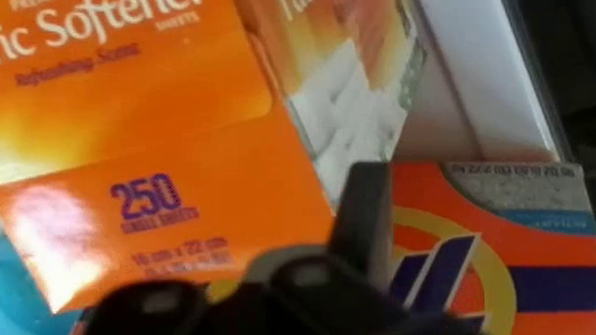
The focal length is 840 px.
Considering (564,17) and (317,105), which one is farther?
(564,17)

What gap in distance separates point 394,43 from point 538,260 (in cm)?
11.4

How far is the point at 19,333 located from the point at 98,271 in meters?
0.230

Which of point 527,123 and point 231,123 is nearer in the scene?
point 231,123

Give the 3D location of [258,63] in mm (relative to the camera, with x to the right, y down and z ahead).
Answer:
(-11, -30, 241)

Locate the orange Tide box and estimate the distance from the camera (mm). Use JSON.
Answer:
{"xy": [529, 304], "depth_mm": 336}

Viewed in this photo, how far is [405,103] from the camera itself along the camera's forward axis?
347 millimetres

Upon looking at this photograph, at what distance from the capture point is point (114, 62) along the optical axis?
0.822ft

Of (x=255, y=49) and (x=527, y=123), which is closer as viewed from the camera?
(x=255, y=49)

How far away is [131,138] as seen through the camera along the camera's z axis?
0.261m

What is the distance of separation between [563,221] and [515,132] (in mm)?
68

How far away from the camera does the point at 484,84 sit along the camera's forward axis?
1.383 feet

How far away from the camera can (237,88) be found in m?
0.246

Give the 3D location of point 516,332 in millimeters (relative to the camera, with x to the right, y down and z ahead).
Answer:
(86, 65, 326)

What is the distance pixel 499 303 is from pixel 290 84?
148 millimetres

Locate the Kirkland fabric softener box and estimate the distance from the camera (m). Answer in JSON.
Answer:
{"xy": [96, 52], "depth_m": 0.251}

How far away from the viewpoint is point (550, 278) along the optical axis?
0.347 m

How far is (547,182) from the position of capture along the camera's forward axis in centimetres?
40.8

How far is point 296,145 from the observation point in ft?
0.821
